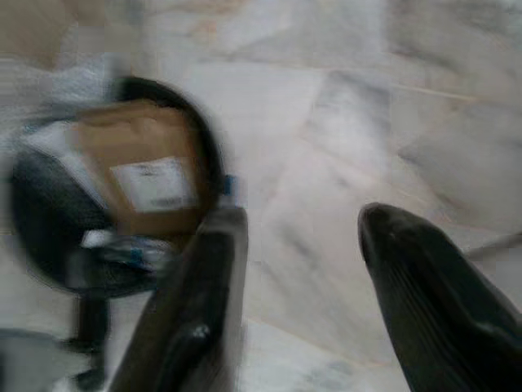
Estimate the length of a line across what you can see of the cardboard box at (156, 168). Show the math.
Real size ≈ 14.2 cm
Edges: (105, 182), (201, 156)
Size in pixels = √((201 - 105)² + (182 - 156)²) = 99 px
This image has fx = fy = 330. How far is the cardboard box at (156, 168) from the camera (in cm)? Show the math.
Distance from the camera = focal length · real size / size in pixels = 330 · 14.2 / 99 = 47.3 cm
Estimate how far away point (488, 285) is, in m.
0.07
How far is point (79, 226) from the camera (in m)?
0.51
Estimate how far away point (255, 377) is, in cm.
61.2
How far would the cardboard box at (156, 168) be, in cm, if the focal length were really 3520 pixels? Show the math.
Distance from the camera = focal length · real size / size in pixels = 3520 · 14.2 / 99 = 504.9 cm
